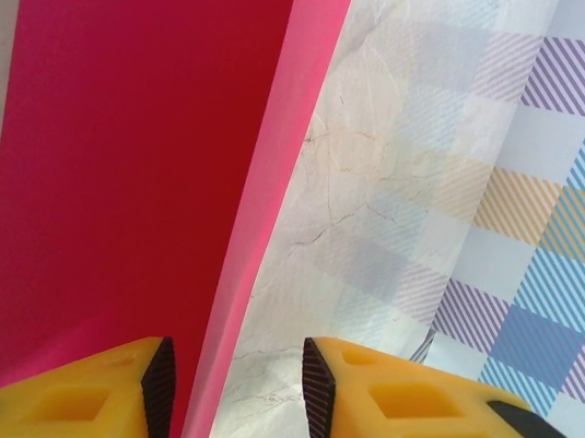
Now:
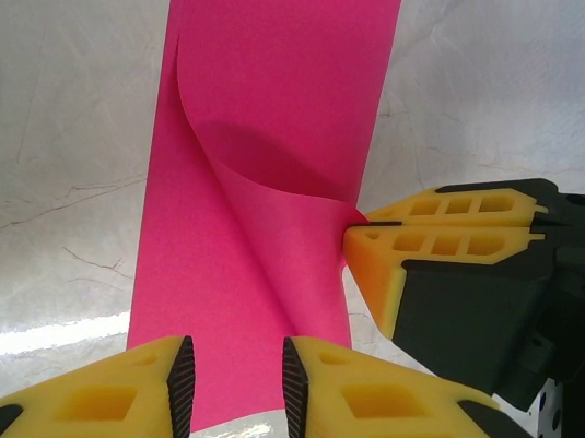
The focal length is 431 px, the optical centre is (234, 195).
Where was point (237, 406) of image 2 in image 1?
out of view
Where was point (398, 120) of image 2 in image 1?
[318, 144]
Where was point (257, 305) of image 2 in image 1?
hidden
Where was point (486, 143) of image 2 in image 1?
[389, 157]
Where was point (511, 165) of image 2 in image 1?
[404, 174]
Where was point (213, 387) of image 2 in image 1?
out of view
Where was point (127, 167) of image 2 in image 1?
out of view
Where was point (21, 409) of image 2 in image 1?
on the gripper
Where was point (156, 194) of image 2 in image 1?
out of view
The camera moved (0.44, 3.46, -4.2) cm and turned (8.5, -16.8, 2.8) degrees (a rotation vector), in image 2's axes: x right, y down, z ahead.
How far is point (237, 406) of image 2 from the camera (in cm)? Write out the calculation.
In image 1: out of view, so can't triangulate
Depth ~ 17.0 cm
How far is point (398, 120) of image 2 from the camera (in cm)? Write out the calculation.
In image 1: (318, 144)
Lens distortion: small
Without the rotation = (318, 144) rotated by (-8.5, 16.8, -2.8) degrees = (459, 199)
Disparity in y = 199 - 120 = 79 px
Pixels from centre = 199 - 195 = 4 px
Depth = (focal length * move down - pixels from centre * move ahead) / disparity = (431 * 3.46 - 4 * (-4.2)) / 79 = (1491.26 - (-16.8)) / 79 = 1508.06 / 79 = 19.1 cm
